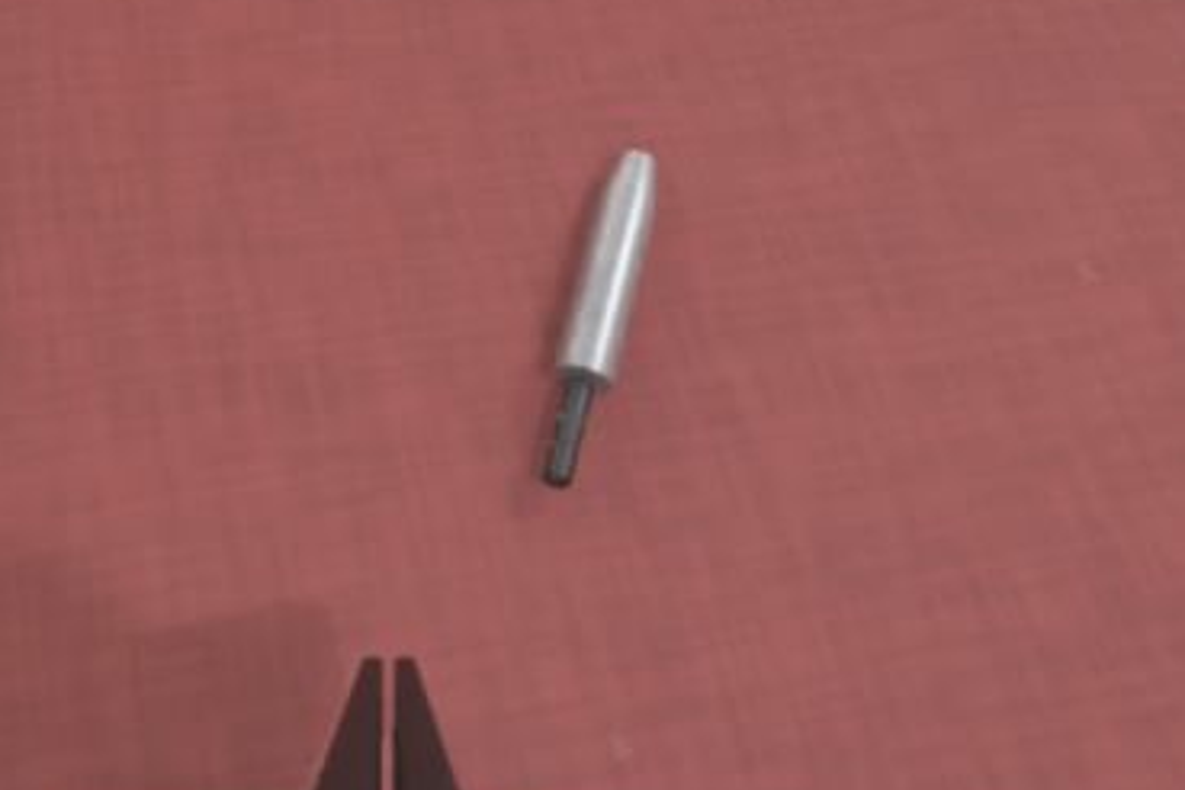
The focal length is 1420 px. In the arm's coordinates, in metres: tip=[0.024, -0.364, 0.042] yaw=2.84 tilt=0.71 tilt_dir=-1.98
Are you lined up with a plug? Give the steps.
Plug: pixel (602, 306)
Where the gripper would land, going straight down: (371, 733)
Error right in the image ~ 0.026 m
Error up in the image ~ 0.050 m
Image right, in the arm's axes = (cos(yaw), sin(yaw)) = (cos(2.84), sin(2.84)) = (-0.955, 0.297)
Image up, in the arm's axes = (-sin(yaw), cos(yaw)) = (-0.297, -0.955)
Move = error right * image right + error up * image up = 0.026 * (-0.955, 0.297) + 0.050 * (-0.297, -0.955) = (-0.040, -0.040) m
New position = tip + move = (0.024, -0.364) + (-0.040, -0.040) = (-0.016, -0.404) m
Distance to move = sqrt((-0.040)**2 + (-0.040)**2) = 0.057 m
Lined up (within 0.02 m)? 0.057 >= 0.02, so no
